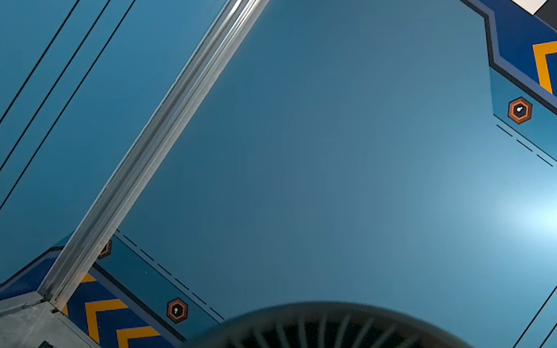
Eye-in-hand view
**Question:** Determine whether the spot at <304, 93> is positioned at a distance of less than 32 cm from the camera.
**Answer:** no

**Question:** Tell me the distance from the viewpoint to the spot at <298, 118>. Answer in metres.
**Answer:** approx. 0.723 m

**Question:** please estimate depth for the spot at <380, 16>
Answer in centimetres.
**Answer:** approx. 69.8 cm

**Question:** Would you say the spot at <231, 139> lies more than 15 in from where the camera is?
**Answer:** yes

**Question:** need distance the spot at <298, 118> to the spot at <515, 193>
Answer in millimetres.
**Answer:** approx. 424 mm

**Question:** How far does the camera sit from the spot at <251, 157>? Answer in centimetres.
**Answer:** approx. 74.0 cm

